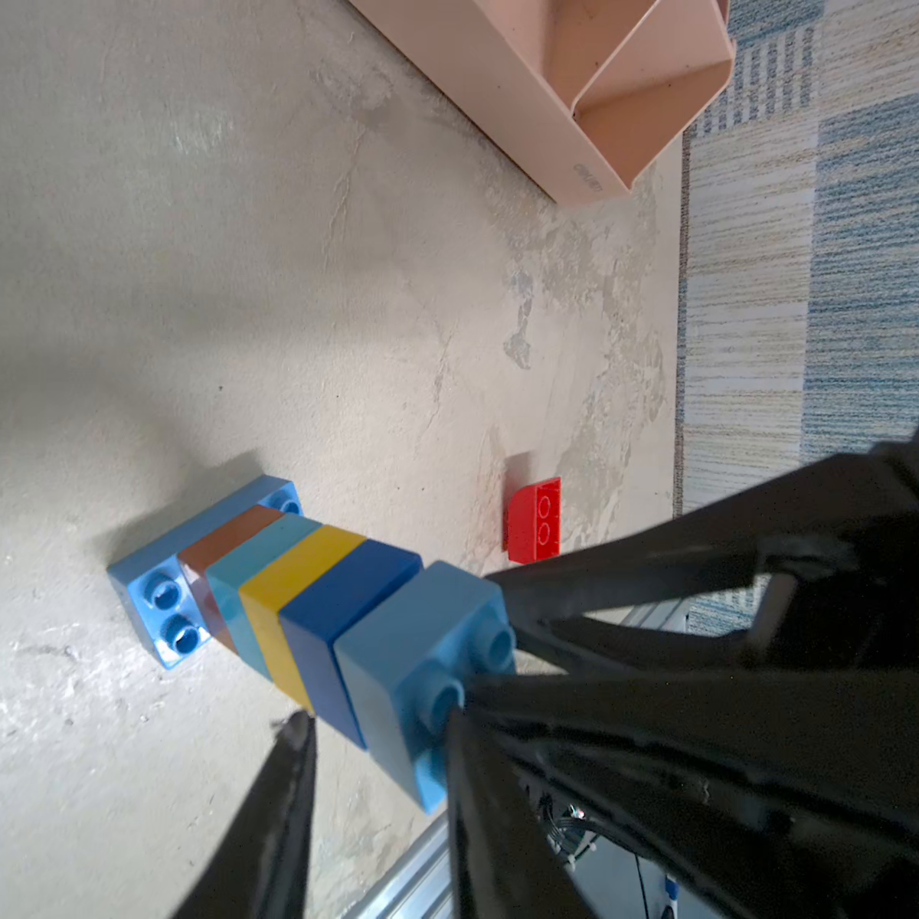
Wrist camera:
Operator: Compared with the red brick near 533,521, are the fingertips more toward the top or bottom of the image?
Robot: bottom
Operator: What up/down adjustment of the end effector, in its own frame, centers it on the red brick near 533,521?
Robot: down by 9.0 cm
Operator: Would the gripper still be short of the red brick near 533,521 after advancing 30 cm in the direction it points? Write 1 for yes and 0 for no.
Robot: 0
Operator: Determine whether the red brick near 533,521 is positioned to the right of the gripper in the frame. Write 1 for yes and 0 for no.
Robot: 1
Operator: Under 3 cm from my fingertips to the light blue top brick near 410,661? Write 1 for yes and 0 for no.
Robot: 1
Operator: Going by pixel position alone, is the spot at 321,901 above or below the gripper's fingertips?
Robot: below
